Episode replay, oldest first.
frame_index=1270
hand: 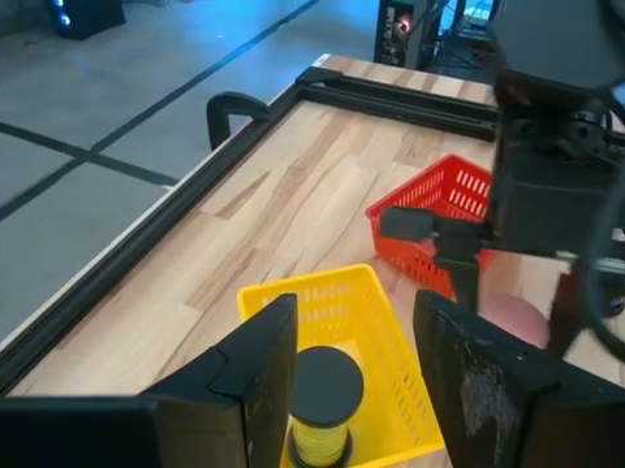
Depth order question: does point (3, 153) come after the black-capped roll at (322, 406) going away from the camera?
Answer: Yep
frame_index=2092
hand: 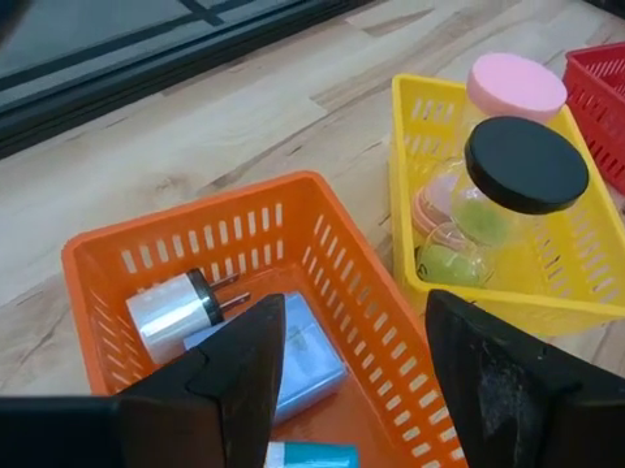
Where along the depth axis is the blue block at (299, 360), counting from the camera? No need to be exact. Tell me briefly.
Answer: It's roughly 17 centimetres from the lens.
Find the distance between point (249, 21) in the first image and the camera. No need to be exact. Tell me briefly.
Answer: Approximately 342 centimetres.
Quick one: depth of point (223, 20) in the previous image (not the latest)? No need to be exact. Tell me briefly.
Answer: 345 centimetres or so.
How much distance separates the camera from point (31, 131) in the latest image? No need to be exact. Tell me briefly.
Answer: About 26 centimetres from the camera.
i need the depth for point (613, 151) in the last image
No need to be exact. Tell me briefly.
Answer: Point (613, 151) in the last image sits about 29 centimetres away.
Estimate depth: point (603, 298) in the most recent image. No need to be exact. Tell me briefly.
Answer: I'd estimate 20 centimetres.
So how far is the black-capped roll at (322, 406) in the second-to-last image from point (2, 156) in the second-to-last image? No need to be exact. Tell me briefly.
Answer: My estimate is 245 centimetres.
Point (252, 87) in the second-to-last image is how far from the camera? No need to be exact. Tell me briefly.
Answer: It's 261 centimetres away.
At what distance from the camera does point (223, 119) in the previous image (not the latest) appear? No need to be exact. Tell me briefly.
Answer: Estimated at 62 centimetres.
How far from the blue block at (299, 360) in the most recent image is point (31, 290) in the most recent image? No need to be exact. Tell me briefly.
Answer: ~14 centimetres
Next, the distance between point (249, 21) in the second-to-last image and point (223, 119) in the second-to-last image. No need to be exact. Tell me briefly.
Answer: Somewhere around 323 centimetres.
